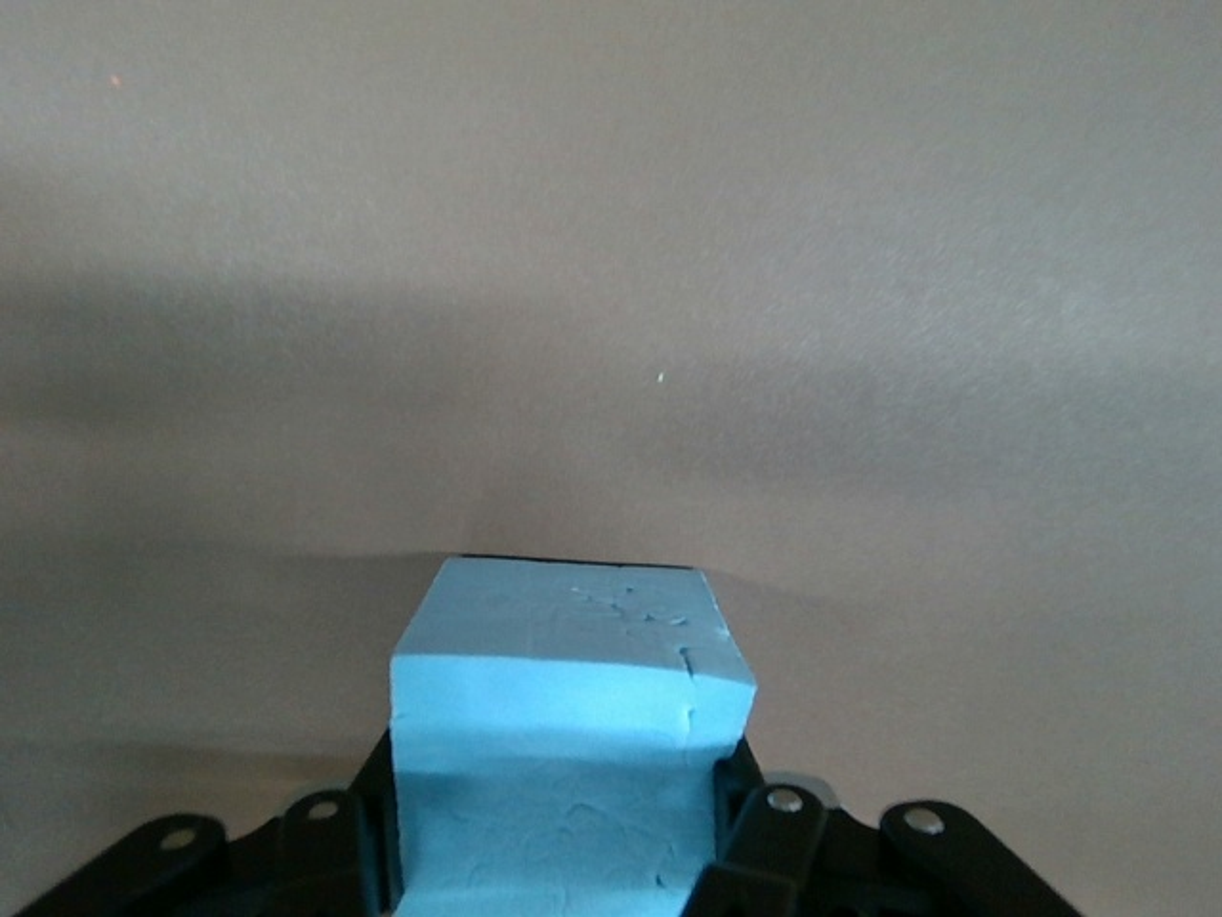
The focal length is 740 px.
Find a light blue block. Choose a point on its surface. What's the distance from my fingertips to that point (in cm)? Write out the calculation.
Where the fingertips would meet: at (566, 730), depth ≈ 16.4 cm
Light blue block: at (569, 698), depth ≈ 12.0 cm
Ahead = object depth - fingertip depth = 12.0 - 16.4 = -4.4 cm
Right of the fingertips ≈ 0.3 cm
Down from the fingertips ≈ -2.1 cm
Straight-line distance = sqrt(ahead^2 + right^2 + down^2) = sqrt((-4.4)^2 + 0.3^2 + (-2.1)^2) = 4.9 cm
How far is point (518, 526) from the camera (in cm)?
18.1
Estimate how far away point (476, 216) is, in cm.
16.8
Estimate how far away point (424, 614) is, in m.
0.136
